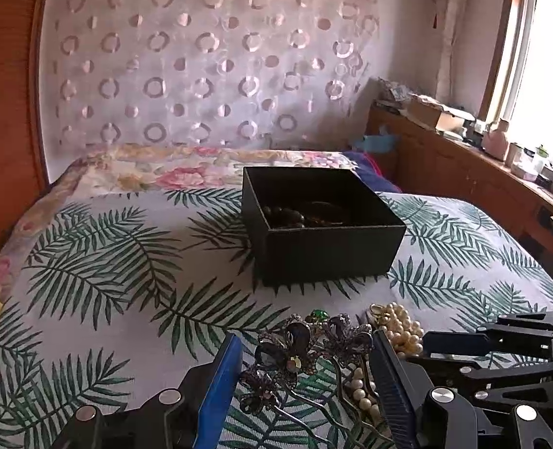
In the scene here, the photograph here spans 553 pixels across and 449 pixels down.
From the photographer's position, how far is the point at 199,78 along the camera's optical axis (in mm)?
1784

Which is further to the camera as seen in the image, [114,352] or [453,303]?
[453,303]

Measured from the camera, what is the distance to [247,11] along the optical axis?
160.6 centimetres

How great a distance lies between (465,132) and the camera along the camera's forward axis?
156.7 centimetres

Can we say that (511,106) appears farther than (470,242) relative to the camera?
Yes

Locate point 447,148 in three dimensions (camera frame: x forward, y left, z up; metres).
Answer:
(1.464, -0.954, 0.463)

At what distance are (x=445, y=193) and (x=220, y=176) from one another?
1224 millimetres

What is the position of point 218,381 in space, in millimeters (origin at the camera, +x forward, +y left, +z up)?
(82, 19, -48)

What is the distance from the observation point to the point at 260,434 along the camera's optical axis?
0.140m

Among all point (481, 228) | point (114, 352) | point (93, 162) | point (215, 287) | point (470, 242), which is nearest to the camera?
point (114, 352)

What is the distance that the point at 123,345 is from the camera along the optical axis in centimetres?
17.9

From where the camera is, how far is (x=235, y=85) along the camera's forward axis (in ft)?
6.149

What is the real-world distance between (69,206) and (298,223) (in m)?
0.304

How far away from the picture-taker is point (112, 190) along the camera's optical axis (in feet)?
3.107

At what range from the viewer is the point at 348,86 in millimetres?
2021

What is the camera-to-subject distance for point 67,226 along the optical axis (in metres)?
0.292

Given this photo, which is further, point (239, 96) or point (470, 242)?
point (239, 96)

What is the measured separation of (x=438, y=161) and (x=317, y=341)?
5.785ft

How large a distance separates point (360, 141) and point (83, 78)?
76.25 inches

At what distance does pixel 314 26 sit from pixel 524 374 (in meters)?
2.201

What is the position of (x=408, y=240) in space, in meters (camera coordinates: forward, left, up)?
(0.334, -0.158, -0.017)

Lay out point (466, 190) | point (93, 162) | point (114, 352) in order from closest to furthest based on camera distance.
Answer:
point (114, 352), point (93, 162), point (466, 190)

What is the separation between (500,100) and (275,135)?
5.445 ft
